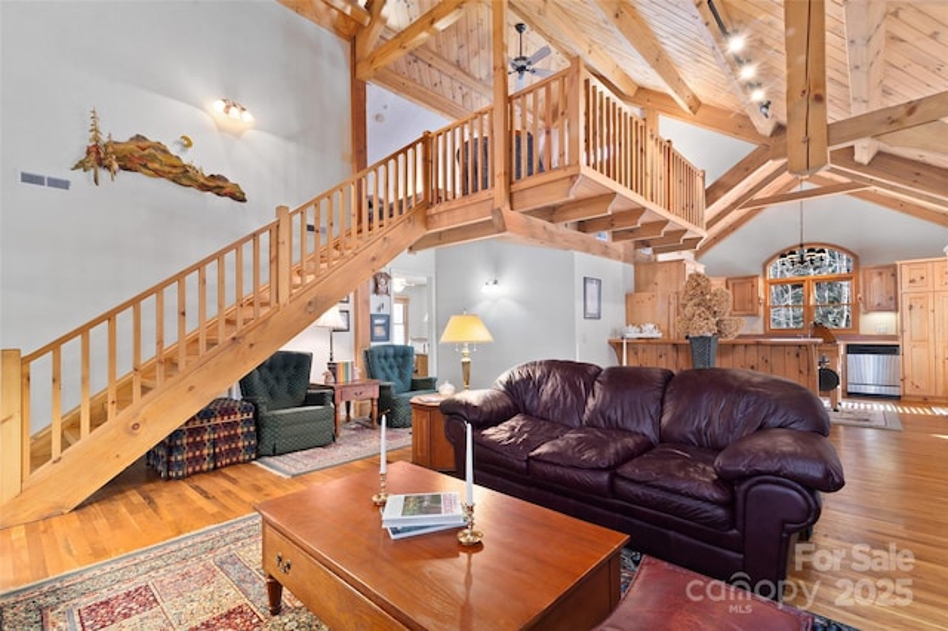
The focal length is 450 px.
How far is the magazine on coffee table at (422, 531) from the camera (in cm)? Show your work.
Endpoints: (387, 531), (458, 527)
Real size ≈ 25.3 cm
Size in the image = √((458 - 387)² + (531 - 527)²) = 71 px
Distance from the camera = focal length × real size / size in the image = 450 × 25.3 / 71 = 160.4 cm
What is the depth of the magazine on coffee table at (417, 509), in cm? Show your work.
Endpoints: (380, 513), (463, 511)
Real size ≈ 30.6 cm
Size in the image = √((463 - 380)² + (513 - 511)²) = 83 px
Distance from the camera = focal length × real size / size in the image = 450 × 30.6 / 83 = 165.9 cm
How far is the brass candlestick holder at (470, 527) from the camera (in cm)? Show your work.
Endpoints: (465, 504), (476, 545)
Real size ≈ 14.3 cm
Size in the image = √((476 - 465)² + (545 - 504)²) = 42 px
Distance from the camera = focal length × real size / size in the image = 450 × 14.3 / 42 = 153.2 cm
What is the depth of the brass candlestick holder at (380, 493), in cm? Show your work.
Endpoints: (386, 474), (376, 506)
Real size ≈ 14.1 cm
Size in the image = √((386 - 376)² + (506 - 474)²) = 34 px
Distance from the camera = focal length × real size / size in the image = 450 × 14.1 / 34 = 186.6 cm
